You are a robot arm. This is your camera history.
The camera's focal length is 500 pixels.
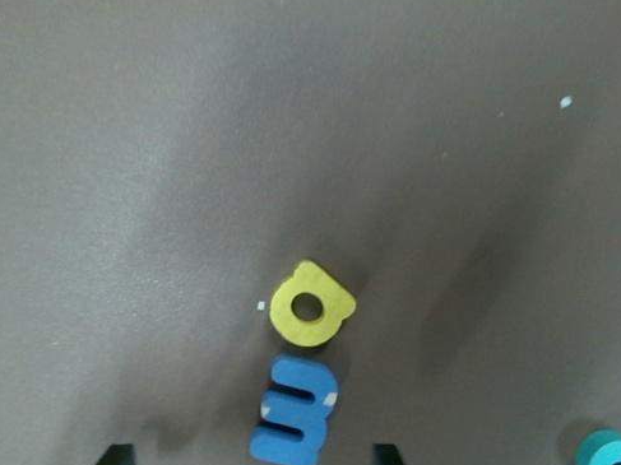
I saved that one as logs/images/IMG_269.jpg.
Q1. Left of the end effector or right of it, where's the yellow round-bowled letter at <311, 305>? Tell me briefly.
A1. Should be right.

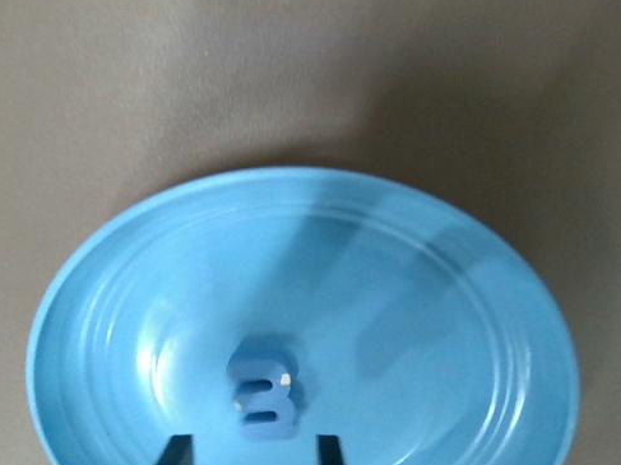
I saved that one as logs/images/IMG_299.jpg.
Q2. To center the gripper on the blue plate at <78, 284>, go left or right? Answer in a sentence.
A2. I'd say left.

